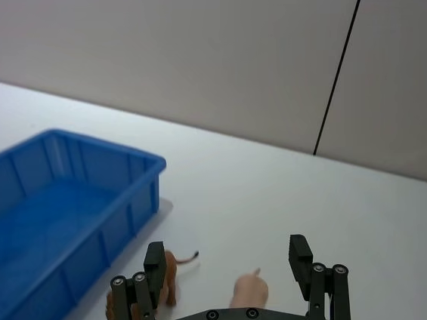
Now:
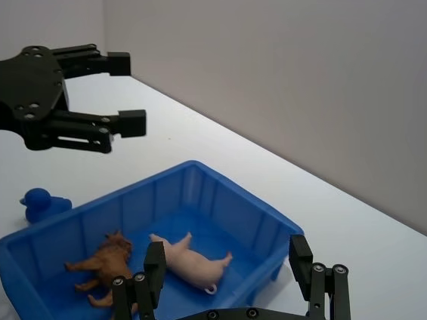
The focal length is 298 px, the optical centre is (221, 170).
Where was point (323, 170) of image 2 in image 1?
[197, 120]
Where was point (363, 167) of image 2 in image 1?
[228, 107]
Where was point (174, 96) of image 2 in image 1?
[35, 87]
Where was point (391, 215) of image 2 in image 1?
[262, 142]
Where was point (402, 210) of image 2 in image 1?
[268, 134]
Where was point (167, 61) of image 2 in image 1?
[13, 51]
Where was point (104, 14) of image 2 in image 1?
out of view
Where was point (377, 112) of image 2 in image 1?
[222, 54]
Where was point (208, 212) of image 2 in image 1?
[84, 176]
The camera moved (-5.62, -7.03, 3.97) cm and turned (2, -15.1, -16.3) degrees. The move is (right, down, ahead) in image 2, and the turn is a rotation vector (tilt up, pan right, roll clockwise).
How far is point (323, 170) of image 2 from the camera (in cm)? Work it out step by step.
Match in image 1: (197, 120)
Lens distortion: small
With the camera's turn undone = (197, 120) rotated by (-2, 15.1, 16.3) degrees = (289, 136)
Parallax in x = 289 - 323 = -34 px
Pixels from centre = 289 - 221 = 68 px
Depth = (focal length × move right - pixels from centre × move ahead) / parallax = (298 × (-5.62) - 68 × 3.97) / (-34) = (-1674.76 - 269.96) / (-34) = -1944.72 / (-34) = 57.2 cm
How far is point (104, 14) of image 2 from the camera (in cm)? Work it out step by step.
Match in image 1: out of view, so can't triangulate
Depth by eye ≈ 74.4 cm
